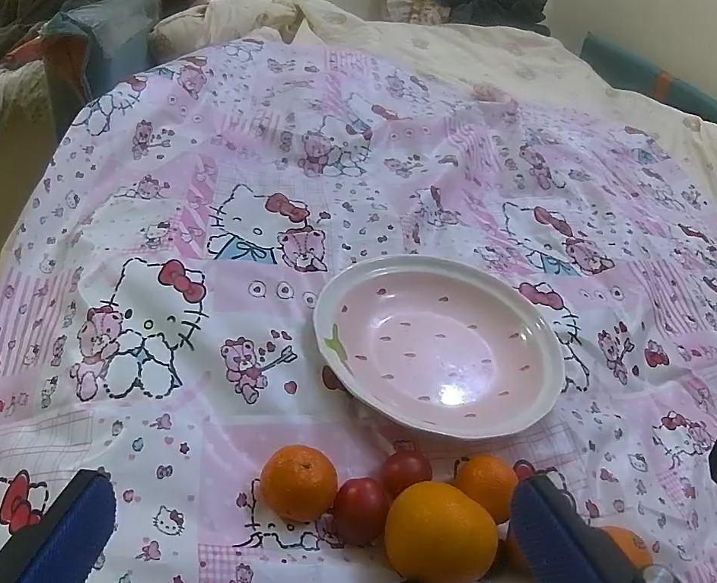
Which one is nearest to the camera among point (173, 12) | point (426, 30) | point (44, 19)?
point (44, 19)

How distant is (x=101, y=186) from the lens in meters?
0.429

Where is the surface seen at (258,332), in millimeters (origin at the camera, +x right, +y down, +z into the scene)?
(-72, 29, 331)

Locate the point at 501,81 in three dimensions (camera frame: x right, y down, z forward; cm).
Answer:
(37.8, -54.6, 109.4)

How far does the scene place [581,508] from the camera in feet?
0.879

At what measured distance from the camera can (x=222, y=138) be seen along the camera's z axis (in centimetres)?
50.5

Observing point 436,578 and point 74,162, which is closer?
point 436,578

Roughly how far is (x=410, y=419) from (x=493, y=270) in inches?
8.83

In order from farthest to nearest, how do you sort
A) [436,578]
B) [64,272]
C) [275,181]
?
1. [275,181]
2. [64,272]
3. [436,578]

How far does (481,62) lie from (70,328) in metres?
1.240

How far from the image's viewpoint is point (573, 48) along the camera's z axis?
151.7 cm

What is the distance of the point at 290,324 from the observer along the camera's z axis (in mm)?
348

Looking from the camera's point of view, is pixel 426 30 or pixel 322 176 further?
pixel 426 30

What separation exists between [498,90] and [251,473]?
0.778 m

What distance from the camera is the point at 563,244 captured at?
1.674 feet

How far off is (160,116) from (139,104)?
3.2 cm

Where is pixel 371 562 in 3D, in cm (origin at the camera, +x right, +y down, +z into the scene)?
(1.0, 14.8, 22.7)

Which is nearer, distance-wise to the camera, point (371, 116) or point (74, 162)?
point (74, 162)

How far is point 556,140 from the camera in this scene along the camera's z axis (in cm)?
73.6

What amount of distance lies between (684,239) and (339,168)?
0.524 meters

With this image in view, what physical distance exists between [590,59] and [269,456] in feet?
5.576

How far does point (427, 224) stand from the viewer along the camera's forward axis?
496 mm

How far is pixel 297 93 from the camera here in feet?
2.154
